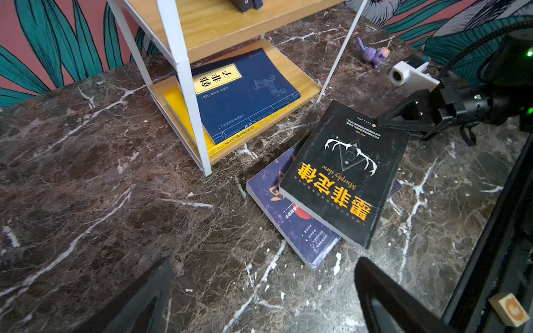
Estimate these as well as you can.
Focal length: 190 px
To aim at the navy book at (243, 89), where should the TCP go, across and up or down?
A. 1 inch right, 2 inches down B. 1 inch left, 2 inches up C. 1 inch right, 2 inches up D. 1 inch left, 2 inches down
B.
Tell me the sideways distance I'd have to cover to line up with the yellow-spined book at (173, 94).
A. 6 inches left B. 6 inches right
A.
quick check: the black book at (341, 174) left or right of the tool tip
A. right B. left
A.
If the gripper moves 4 inches in the direction it points, is it still short of the black book at (341, 174), or not?
A. No B. Yes
B.
For the tool to point directly at the yellow-spined book at (173, 94), does it move up or down in the camera picture?
A. down B. up
B.
